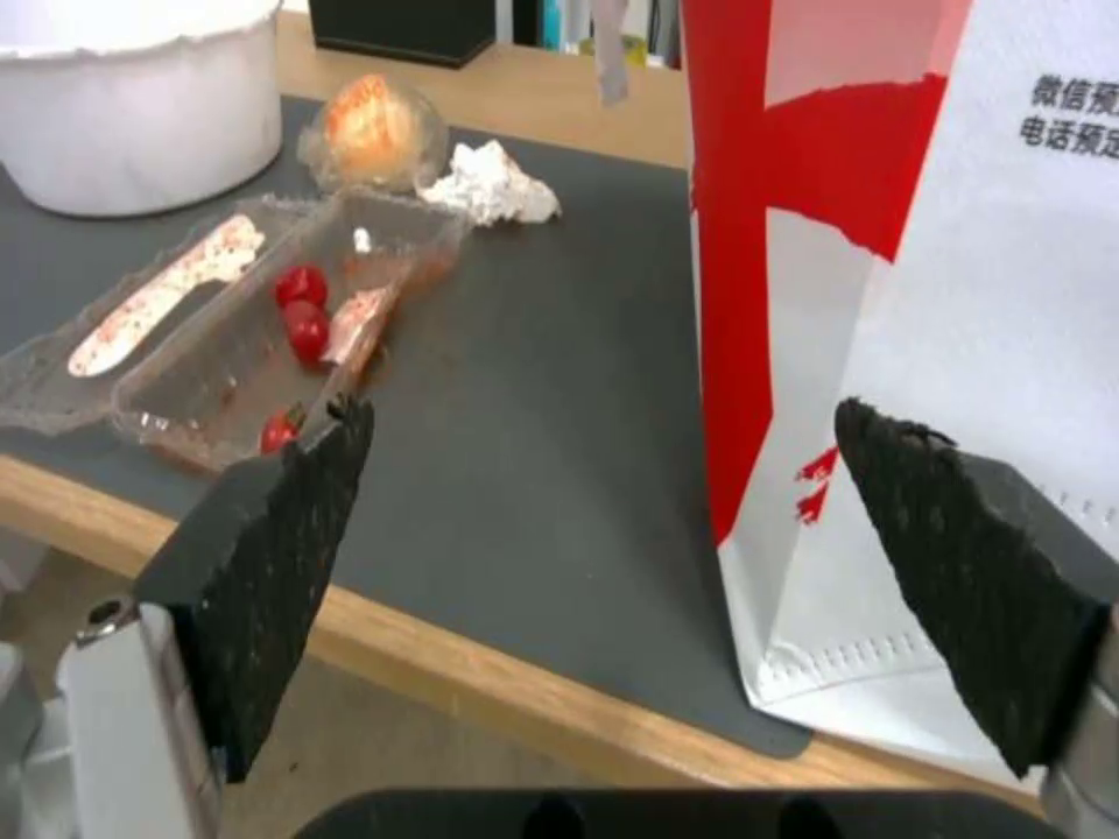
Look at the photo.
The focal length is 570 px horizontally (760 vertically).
nearer of the white tissue at 487,188 and the bag at 907,161: the bag
the tray at 199,400 major axis length: 20.3 centimeters
depth to the tray at 199,400: 28.9 centimeters
